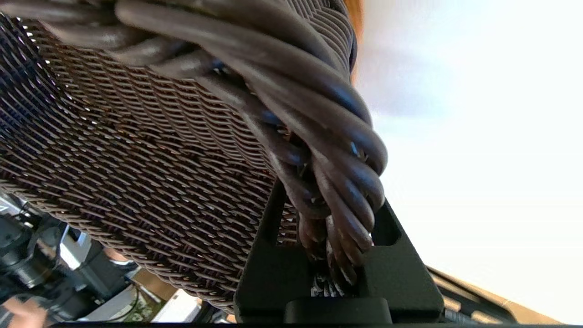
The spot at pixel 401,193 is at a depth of 37 cm.
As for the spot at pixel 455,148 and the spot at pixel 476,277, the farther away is the spot at pixel 476,277.
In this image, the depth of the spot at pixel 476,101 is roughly 27 cm.
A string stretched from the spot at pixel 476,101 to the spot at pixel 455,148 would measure 5 cm.
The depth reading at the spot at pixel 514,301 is 38 cm.
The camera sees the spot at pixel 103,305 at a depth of 61 cm.
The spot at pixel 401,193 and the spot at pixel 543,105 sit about 17 cm from each other.
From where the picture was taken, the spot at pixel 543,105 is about 25 cm away.
